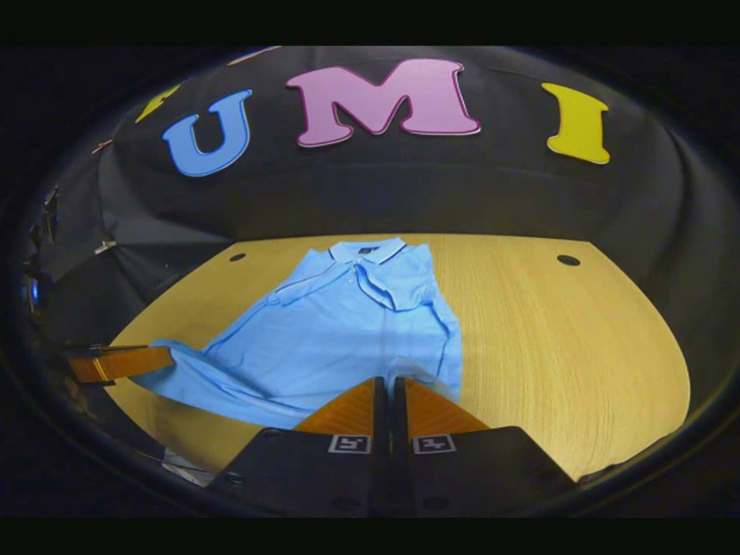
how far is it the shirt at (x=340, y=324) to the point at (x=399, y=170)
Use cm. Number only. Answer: 39.3
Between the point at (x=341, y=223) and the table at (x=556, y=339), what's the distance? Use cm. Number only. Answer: 58.8
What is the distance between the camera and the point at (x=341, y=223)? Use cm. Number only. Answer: 63.1
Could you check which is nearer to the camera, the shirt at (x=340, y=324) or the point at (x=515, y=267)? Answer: shirt at (x=340, y=324)
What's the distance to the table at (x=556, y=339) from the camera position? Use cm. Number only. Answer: 23.7
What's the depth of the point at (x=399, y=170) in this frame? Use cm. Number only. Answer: 47.2
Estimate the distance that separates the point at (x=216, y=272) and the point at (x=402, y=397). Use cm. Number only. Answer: 71.6
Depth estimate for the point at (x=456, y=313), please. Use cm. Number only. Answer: 33.1
